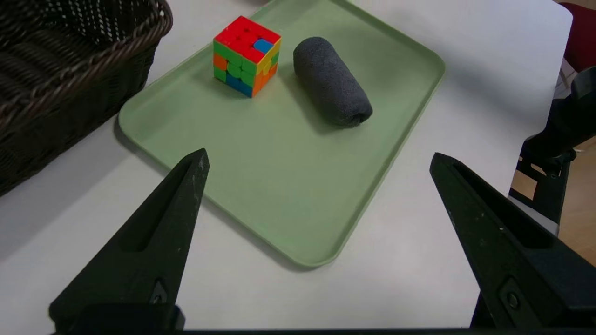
How far does the dark grey rolled cloth at (332, 82) extend at its longest, in mm? Roughly is fine.
120 millimetres
the puzzle cube at (245, 56) how wide
Use mm. Roughly is fine.
83 millimetres
Please work out how wide the dark grey rolled cloth at (332, 82) is. Use mm. Roughly is fine.
56 millimetres
The dark grey rolled cloth at (332, 82) — depth, in mm? Roughly is fine.
335 millimetres
